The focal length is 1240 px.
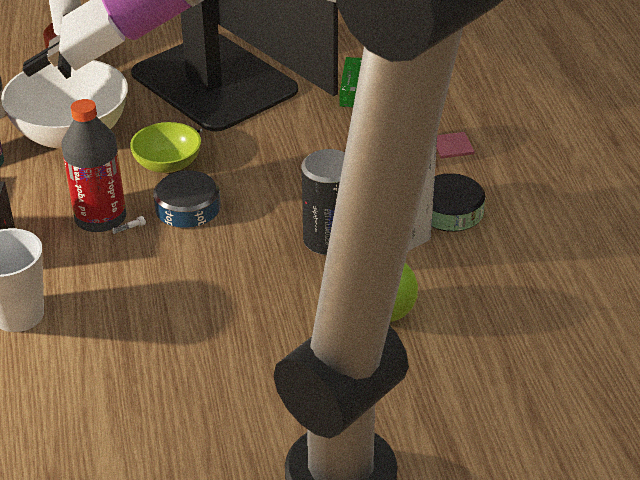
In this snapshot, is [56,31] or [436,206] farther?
[56,31]

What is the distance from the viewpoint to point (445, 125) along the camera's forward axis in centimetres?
176.3

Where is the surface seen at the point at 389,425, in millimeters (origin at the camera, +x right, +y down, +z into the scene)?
(75, 199, 1336)

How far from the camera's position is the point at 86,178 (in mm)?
1532

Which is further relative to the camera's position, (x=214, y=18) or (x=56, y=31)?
(x=56, y=31)

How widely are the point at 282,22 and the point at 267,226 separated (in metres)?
0.273

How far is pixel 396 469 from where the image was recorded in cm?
124.9

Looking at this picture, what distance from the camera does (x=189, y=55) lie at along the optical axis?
5.942 feet

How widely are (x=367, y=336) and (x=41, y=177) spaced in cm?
75.0

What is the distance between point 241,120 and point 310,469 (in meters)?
0.671

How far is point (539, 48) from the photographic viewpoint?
1.918 m

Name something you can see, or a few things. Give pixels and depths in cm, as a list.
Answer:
- tile (453, 145): 171.8 cm

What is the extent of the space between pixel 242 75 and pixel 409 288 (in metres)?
0.566

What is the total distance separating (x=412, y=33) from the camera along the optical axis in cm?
81.3

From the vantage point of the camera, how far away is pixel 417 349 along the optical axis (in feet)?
4.668

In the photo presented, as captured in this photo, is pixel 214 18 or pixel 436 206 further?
pixel 214 18

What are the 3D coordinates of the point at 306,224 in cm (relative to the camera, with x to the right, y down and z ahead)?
(-1.7, -1.9, 153.2)

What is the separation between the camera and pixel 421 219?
1.536m
